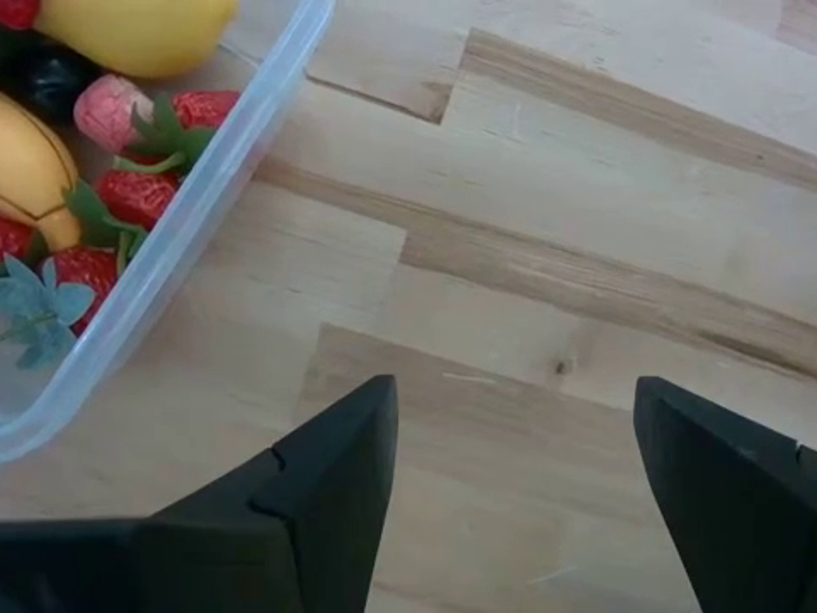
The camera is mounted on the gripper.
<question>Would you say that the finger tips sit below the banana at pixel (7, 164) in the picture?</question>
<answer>yes</answer>
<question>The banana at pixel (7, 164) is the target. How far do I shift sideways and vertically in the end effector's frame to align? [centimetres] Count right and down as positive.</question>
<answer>[-15.6, -3.7]</answer>
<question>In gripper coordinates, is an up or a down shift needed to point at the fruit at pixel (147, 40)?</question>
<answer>up</answer>
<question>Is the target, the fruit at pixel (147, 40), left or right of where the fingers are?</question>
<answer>left</answer>
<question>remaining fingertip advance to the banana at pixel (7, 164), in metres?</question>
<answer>0.077</answer>
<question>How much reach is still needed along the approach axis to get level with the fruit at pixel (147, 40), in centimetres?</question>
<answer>9.9</answer>
